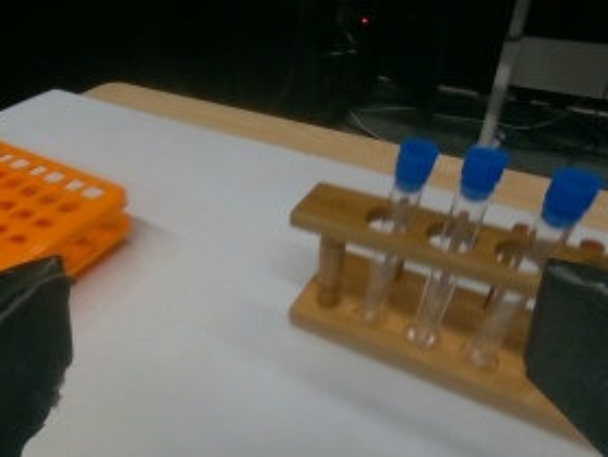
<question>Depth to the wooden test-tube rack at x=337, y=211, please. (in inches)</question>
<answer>9.4 in</answer>
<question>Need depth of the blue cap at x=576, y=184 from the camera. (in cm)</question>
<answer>17.4 cm</answer>
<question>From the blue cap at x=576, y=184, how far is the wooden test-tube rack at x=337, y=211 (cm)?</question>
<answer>10.0 cm</answer>
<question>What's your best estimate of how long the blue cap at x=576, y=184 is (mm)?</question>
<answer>22 mm</answer>
